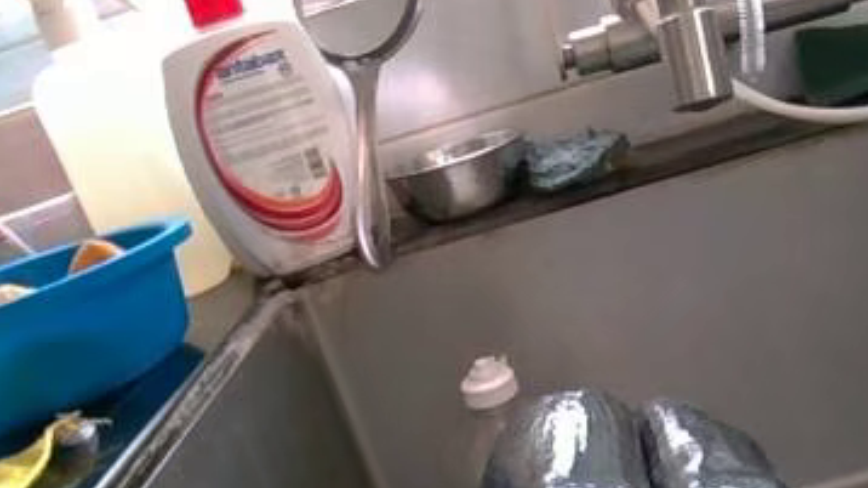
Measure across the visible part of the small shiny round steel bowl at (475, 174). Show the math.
Real span ≈ 7.5 cm
Edges: (400, 200), (524, 158)
Span in the image = √((524 - 400)² + (200 - 158)²) = 131 px
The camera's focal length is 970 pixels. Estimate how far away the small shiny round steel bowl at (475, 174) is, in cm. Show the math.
Distance from the camera = focal length × real span / span in the image = 970 × 7.5 / 131 = 55.5 cm
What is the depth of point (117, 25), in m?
0.550
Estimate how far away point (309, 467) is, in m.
0.499
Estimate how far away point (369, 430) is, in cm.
59.3
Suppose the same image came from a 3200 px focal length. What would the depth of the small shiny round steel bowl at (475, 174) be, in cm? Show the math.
Distance from the camera = focal length × real span / span in the image = 3200 × 7.5 / 131 = 183.2 cm
